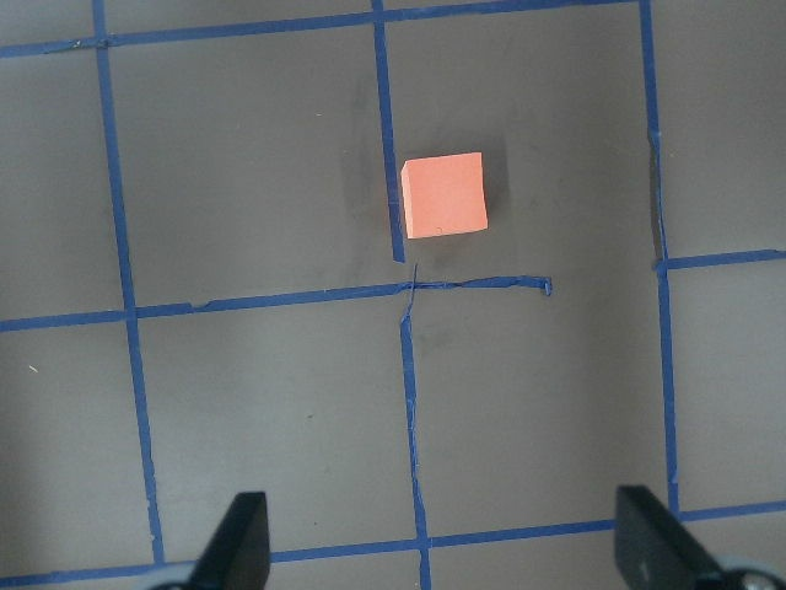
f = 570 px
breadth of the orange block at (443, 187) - 6.3 cm
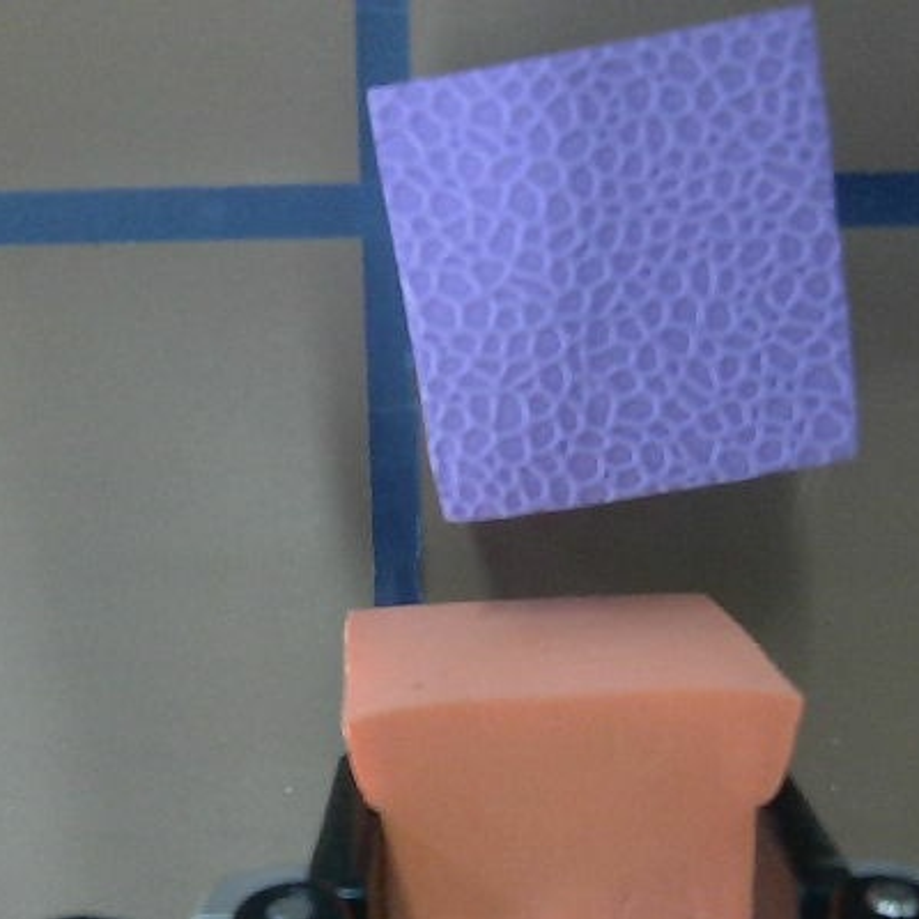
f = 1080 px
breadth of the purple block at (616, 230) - 5.7 cm
